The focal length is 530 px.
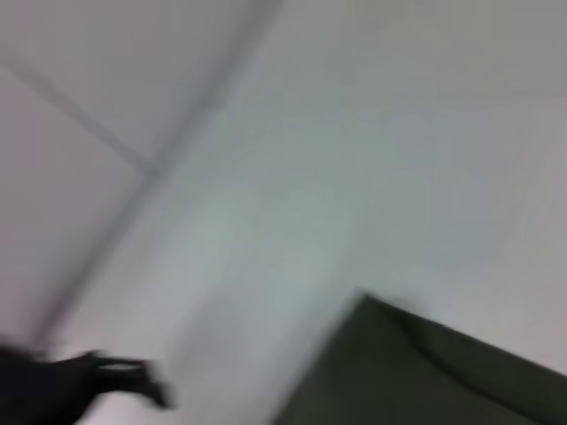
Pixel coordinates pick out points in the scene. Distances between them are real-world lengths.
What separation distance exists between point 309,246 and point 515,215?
21.4 centimetres

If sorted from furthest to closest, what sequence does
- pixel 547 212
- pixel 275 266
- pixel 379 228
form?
pixel 275 266
pixel 379 228
pixel 547 212

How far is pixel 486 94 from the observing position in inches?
20.45

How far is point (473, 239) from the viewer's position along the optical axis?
0.43 meters

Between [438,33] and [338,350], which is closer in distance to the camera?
[338,350]

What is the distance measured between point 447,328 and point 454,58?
32.7cm

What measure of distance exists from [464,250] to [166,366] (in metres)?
0.36

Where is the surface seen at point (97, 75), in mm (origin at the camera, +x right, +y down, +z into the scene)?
(-284, -206, 803)

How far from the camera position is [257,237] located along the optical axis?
0.64 metres

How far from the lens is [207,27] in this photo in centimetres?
88.7

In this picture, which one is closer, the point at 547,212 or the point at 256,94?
the point at 547,212

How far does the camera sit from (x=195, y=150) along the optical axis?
0.91 meters

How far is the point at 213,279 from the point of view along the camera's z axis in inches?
25.68

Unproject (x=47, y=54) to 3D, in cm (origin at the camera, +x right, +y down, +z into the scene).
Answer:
(-33.9, -22.5, 76.2)

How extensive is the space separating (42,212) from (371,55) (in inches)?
20.52

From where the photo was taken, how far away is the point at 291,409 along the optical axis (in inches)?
17.39

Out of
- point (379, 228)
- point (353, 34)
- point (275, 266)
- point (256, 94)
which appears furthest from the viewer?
point (256, 94)

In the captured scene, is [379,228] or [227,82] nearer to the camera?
[379,228]

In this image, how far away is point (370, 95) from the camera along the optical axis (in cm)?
66.0

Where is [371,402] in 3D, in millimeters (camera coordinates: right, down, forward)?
(61, 139, 398)

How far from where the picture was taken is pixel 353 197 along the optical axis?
56.0cm

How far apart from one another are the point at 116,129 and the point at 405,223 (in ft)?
1.72

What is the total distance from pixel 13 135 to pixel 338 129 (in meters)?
0.46
